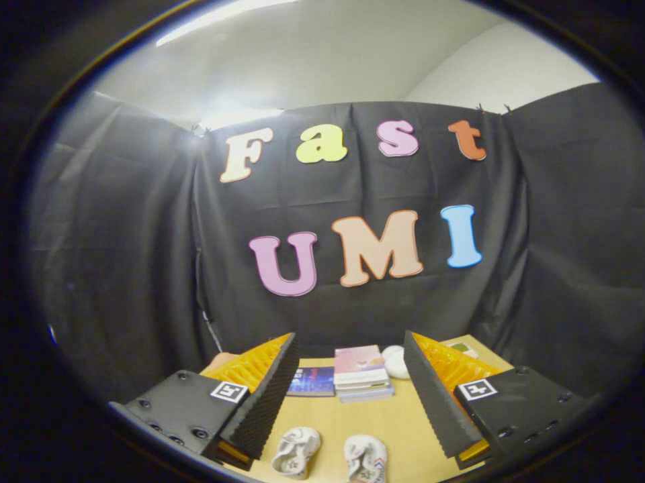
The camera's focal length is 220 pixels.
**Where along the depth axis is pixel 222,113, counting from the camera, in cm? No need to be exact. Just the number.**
129

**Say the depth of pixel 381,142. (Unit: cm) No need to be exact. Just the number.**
91

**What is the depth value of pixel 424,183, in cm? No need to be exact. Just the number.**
87

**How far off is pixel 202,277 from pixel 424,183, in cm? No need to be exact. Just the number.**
117

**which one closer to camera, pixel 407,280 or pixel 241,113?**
pixel 407,280

